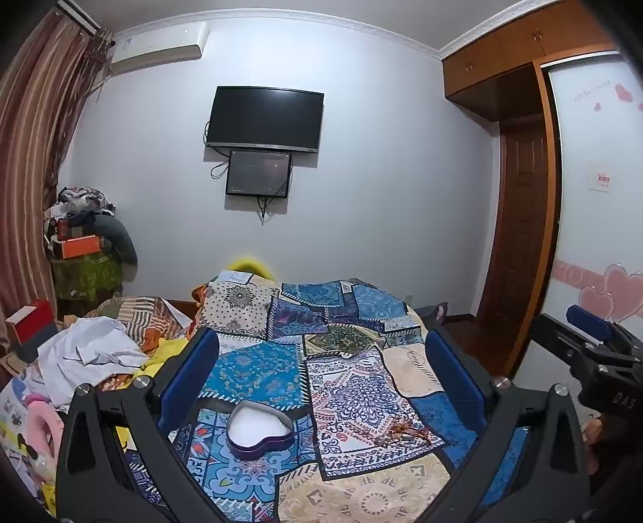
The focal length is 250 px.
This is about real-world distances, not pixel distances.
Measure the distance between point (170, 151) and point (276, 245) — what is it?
101.8 cm

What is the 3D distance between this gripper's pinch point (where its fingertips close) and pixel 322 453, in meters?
0.252

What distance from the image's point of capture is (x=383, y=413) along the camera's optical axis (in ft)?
1.055

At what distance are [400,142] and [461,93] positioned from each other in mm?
762

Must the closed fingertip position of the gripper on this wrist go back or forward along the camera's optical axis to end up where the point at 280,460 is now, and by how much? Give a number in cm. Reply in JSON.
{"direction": "forward", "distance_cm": 12.6}

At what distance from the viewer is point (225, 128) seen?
1.325 m

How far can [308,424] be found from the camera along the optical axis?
1.070 ft

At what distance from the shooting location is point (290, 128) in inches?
55.62

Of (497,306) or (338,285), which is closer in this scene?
(338,285)

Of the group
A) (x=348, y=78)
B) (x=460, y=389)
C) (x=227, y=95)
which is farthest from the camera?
(x=348, y=78)

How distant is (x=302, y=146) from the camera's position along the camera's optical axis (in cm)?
145.5

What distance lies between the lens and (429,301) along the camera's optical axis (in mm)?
2020

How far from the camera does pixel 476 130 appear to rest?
5.751 feet

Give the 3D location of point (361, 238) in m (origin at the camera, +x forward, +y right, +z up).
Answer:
(1.749, 0.277, 0.154)

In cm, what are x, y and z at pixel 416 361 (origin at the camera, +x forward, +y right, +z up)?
(52.0, 22.2, -23.9)

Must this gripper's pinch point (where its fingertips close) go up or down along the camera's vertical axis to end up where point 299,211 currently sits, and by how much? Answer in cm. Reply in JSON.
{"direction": "up", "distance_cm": 35.7}

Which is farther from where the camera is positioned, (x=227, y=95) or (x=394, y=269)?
(x=394, y=269)

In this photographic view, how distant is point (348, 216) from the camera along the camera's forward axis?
1.692 metres

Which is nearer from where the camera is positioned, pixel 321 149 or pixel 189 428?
pixel 189 428

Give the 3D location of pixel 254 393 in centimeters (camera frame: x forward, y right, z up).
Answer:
(40.0, -12.7, -24.8)

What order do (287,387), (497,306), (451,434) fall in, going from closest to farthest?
(451,434) → (287,387) → (497,306)

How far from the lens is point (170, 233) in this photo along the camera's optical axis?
4.785 feet

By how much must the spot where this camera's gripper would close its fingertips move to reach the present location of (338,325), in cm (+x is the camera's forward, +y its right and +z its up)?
(58.6, 4.7, -16.0)

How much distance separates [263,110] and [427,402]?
1.666 m

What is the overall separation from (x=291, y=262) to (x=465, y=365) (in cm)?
163.3

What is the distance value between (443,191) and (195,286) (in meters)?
2.047

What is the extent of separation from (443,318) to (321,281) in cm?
97.9
